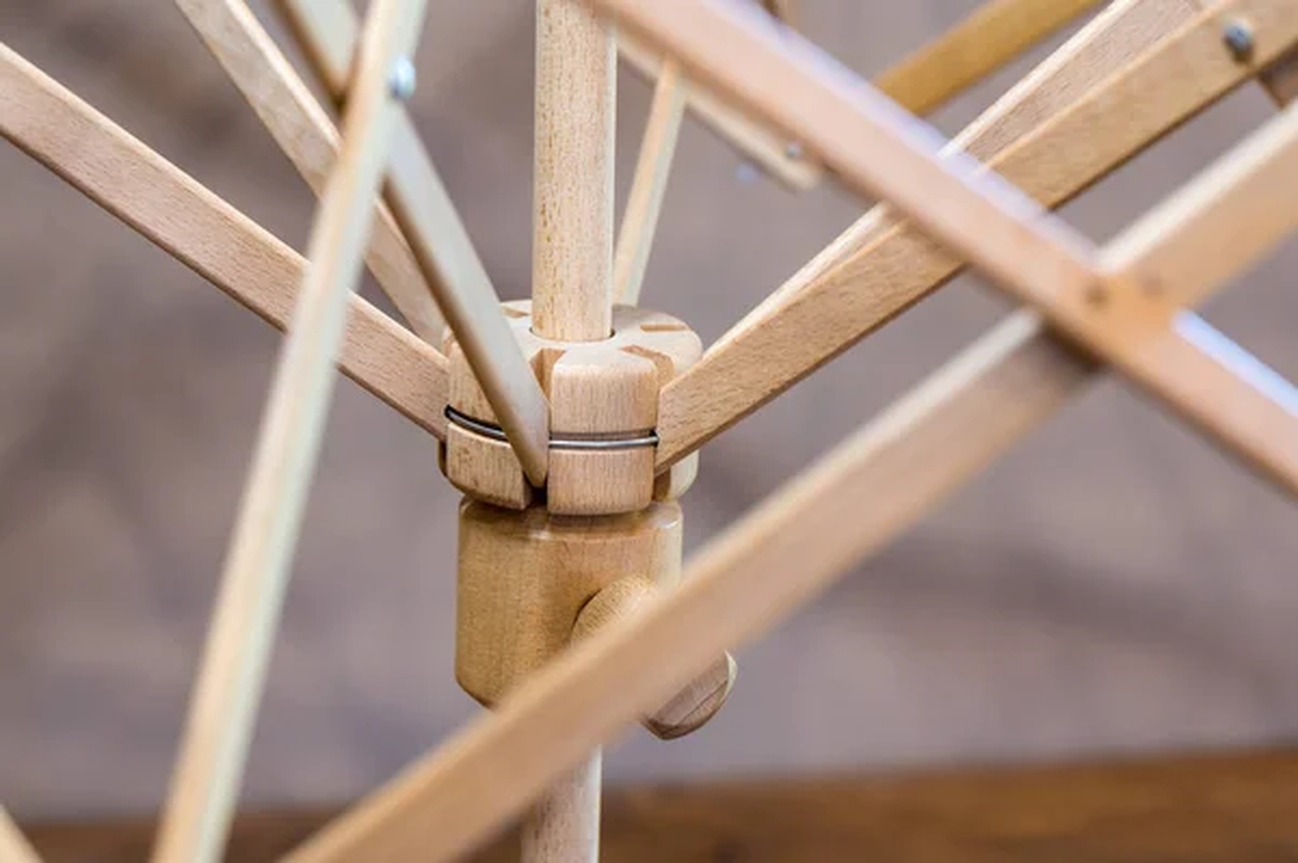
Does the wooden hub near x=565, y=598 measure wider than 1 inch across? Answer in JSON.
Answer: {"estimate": true}
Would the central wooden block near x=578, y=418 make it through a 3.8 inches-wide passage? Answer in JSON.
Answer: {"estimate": true}
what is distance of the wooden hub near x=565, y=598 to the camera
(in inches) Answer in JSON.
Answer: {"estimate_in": 18.3}
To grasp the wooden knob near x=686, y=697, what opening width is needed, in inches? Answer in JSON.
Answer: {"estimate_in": 0.8}
